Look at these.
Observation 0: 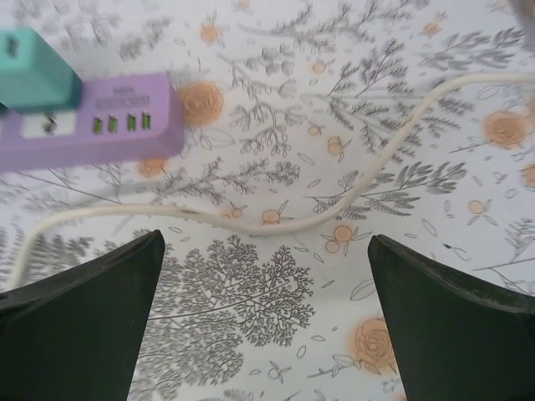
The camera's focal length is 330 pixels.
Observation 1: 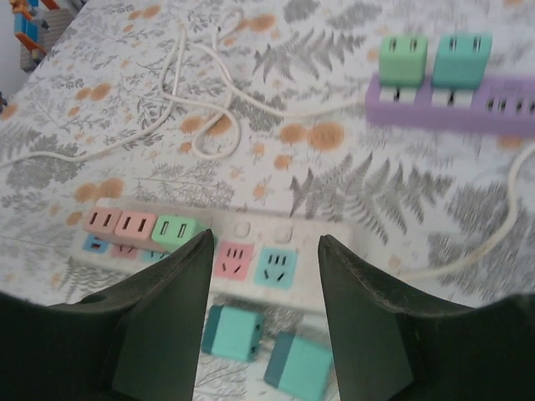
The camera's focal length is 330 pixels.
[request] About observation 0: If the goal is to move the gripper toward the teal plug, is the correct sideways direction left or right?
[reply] left
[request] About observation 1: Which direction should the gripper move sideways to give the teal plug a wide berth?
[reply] left
